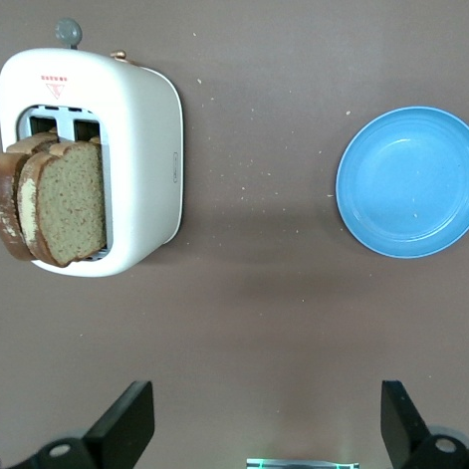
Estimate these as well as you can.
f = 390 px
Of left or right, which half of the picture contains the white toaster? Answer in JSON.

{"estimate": "left"}

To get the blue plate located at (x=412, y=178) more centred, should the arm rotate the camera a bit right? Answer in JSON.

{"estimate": "yes"}

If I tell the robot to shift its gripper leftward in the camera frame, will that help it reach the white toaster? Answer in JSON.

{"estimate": "yes"}

